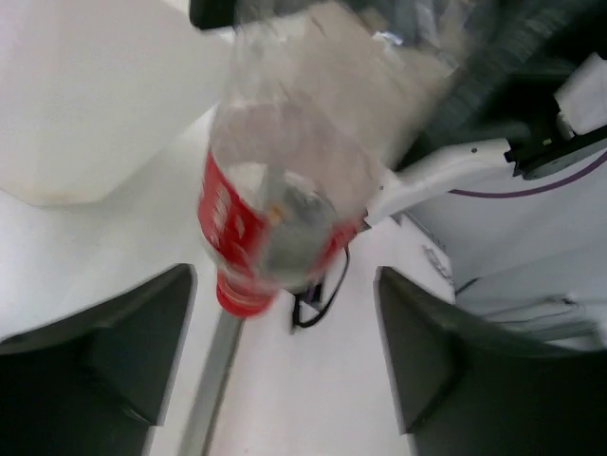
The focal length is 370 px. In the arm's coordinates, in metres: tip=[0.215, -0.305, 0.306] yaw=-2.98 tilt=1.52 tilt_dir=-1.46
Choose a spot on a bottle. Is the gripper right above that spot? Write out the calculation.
Bottle: at (274, 218)
Going straight down, the gripper lands at: (64, 389)
Gap right in the picture ≈ -0.010 m, after correcting for the viewing angle (in raw pixels, the point is right of the landing spot)
Gap up in the picture ≈ 0.019 m
Picture right, in the arm's axes = (cos(yaw), sin(yaw)) = (cos(-2.98), sin(-2.98)) = (-0.987, -0.161)
Picture up, in the arm's axes = (-sin(yaw), cos(yaw)) = (0.161, -0.987)
Move = gap right * picture right + gap up * picture up = -0.010 * (-0.987, -0.161) + 0.019 * (0.161, -0.987) = (0.013, -0.017) m
New position = tip + move = (0.215, -0.305) + (0.013, -0.017) = (0.228, -0.322) m
Distance to move = sqrt(0.013^2 + (-0.017)^2) = 0.021 m
Lined up (within 0.02 m)? 0.021 >= 0.02, so no
